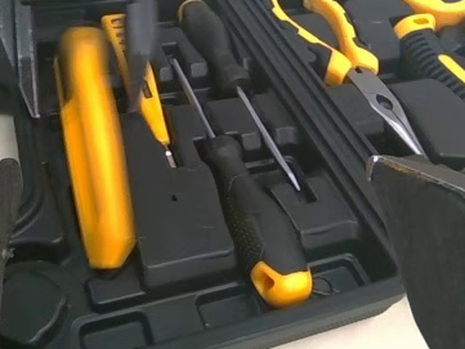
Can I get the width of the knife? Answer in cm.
2.6 centimetres.
